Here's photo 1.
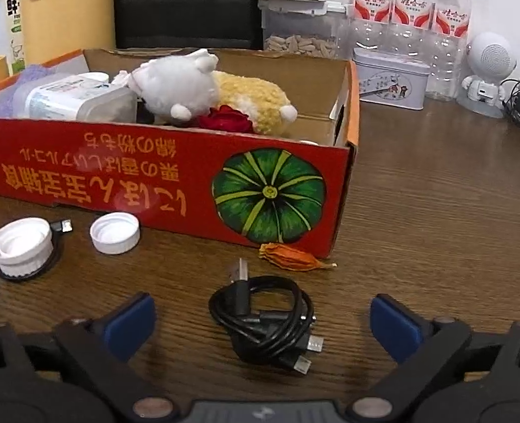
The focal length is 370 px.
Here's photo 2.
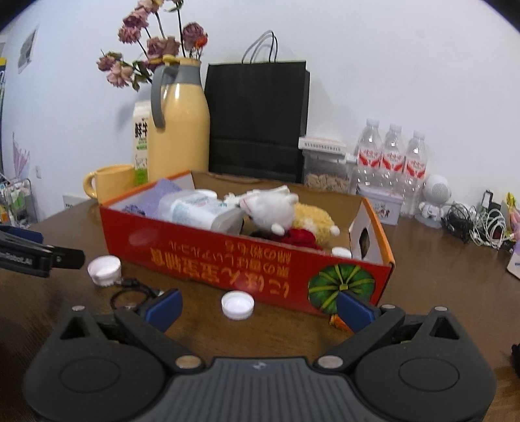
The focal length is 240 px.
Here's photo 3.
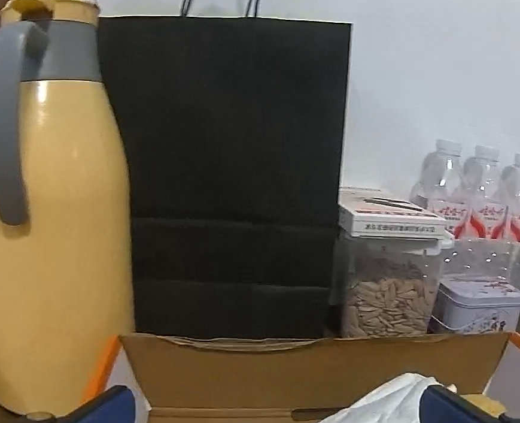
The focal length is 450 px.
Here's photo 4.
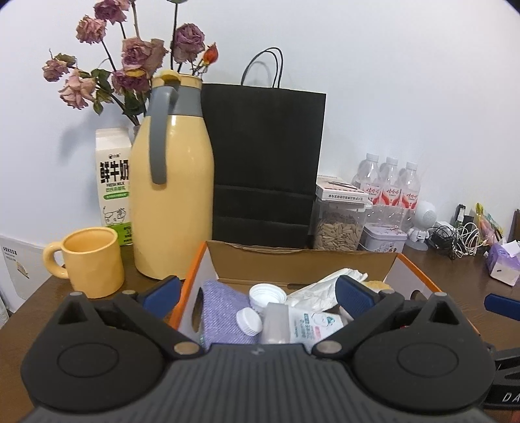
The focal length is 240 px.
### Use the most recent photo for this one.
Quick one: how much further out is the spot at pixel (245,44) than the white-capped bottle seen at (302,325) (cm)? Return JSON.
{"result_cm": 26.8}

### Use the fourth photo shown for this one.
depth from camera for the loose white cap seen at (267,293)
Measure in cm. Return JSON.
{"result_cm": 26.0}

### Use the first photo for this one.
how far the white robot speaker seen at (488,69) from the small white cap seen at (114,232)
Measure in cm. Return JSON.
{"result_cm": 55.0}

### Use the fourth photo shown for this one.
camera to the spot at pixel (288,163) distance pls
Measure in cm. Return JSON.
{"result_cm": 44.8}

